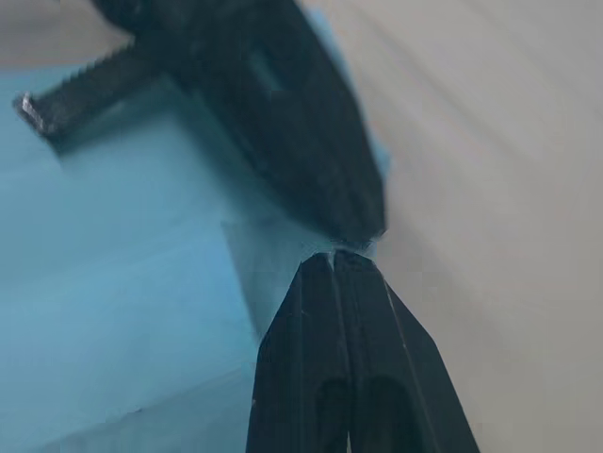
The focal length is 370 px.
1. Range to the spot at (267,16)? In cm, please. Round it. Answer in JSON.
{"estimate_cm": 9}
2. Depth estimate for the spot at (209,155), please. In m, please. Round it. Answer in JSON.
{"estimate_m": 0.11}
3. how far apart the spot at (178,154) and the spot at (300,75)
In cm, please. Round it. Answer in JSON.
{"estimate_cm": 4}
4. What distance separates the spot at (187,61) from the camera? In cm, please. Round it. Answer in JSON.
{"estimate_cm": 10}
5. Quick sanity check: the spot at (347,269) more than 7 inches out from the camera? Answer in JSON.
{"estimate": false}
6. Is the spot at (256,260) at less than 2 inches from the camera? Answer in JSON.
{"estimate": false}
